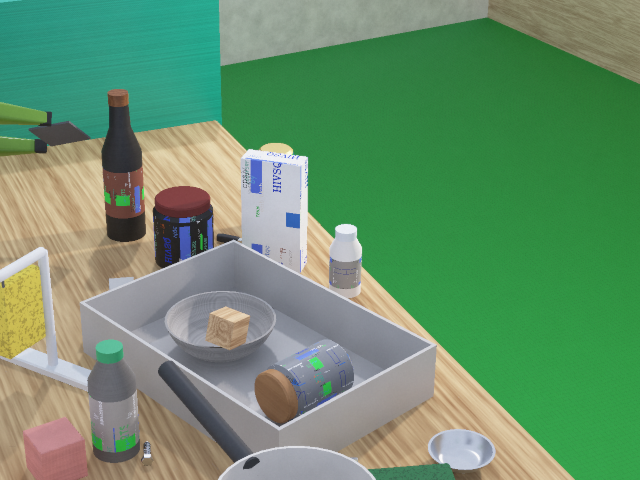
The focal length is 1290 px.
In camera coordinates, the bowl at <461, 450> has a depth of 150 cm.
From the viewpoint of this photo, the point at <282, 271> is 174 cm away.
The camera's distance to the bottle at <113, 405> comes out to 144 cm.
